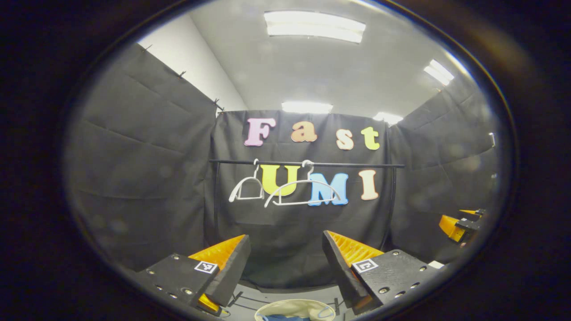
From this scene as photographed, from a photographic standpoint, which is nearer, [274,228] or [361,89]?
[274,228]

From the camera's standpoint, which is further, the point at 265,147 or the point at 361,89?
the point at 361,89

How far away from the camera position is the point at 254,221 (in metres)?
1.006

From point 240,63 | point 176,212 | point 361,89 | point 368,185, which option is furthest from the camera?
point 361,89

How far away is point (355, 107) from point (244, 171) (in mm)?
3317

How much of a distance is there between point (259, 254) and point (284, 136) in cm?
118.5

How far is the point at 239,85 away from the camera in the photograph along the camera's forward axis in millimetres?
2631

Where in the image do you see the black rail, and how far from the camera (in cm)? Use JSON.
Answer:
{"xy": [308, 164], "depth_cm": 56.7}

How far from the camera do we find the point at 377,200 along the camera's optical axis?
1069 mm

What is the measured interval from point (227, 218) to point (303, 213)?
61.4 cm

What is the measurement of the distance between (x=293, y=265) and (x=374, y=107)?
12.719ft

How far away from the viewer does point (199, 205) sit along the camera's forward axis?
37.75 inches

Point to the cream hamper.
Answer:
[294, 311]

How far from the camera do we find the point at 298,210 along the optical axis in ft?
3.520

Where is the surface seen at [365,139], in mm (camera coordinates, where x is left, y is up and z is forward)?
(-806, 271, 1261)

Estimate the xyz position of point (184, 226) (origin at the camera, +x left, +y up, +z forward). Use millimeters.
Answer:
(742, -525, 752)

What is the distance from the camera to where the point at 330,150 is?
49.40 inches

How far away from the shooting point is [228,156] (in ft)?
3.867

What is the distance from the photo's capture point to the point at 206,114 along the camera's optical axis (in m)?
1.179
